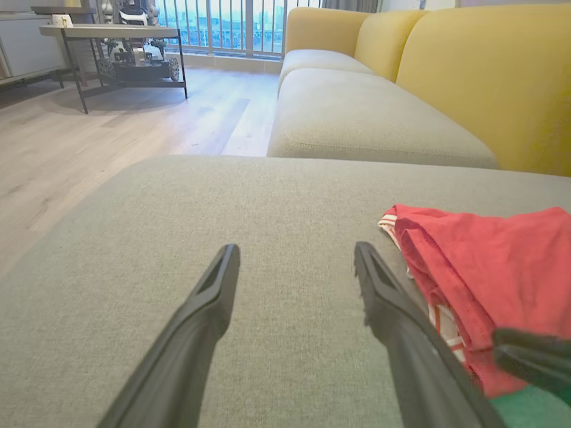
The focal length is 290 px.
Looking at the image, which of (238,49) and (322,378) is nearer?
(322,378)

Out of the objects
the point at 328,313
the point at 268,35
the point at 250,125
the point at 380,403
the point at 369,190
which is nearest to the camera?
the point at 380,403

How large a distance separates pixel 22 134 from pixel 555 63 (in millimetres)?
2098

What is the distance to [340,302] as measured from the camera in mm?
231

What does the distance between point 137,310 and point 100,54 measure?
2.80m

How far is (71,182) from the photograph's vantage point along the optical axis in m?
1.10

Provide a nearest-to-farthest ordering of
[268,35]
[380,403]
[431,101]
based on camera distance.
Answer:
[380,403], [431,101], [268,35]

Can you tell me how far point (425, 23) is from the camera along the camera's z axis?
1292 mm

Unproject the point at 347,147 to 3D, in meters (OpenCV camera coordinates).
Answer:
(0.139, -0.150, 0.656)

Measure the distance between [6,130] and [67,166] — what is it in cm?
67.4

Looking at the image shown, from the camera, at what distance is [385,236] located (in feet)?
0.97

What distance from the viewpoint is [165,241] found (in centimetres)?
28.4

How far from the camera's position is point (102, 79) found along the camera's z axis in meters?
2.29

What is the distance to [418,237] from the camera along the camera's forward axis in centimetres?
23.5

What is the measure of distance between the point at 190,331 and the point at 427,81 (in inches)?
54.68

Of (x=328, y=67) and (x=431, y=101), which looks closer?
(x=431, y=101)

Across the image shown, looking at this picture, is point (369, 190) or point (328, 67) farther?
point (328, 67)

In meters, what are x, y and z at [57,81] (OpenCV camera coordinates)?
(-1.848, -1.075, 2.383)

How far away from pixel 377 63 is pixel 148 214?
1.90m

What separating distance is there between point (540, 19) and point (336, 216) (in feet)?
2.67

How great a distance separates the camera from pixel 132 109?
1.92 metres

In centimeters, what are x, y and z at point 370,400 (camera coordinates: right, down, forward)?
(5.4, 11.9, 17.6)

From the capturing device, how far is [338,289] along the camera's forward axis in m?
0.24
